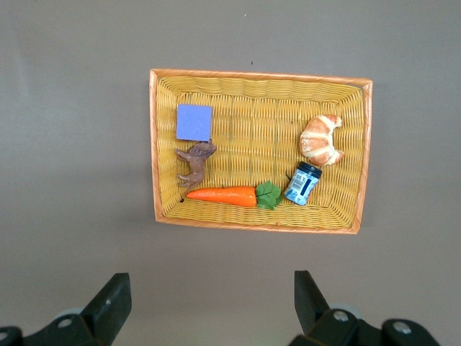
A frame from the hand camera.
**Question:** Is the yellow basket near (263, 111) or the small dark-lidded blue jar wider in reality?
**Answer:** the yellow basket

**Question:** Is the purple cube near (194, 118) thinner than 90 millimetres in width? True or false?
**Answer:** true

**Question:** If the small dark-lidded blue jar stays put, which way does the purple cube near (194, 118) go to reach it, right or left?
**Answer:** right

**Question:** Tell me whether the purple cube near (194, 118) needs to go down or up in the image to reach the small dark-lidded blue jar.
**Answer:** down

**Question:** To reach the purple cube near (194, 118), does the golden croissant need to go left or right, judging by the image?
**Answer:** left

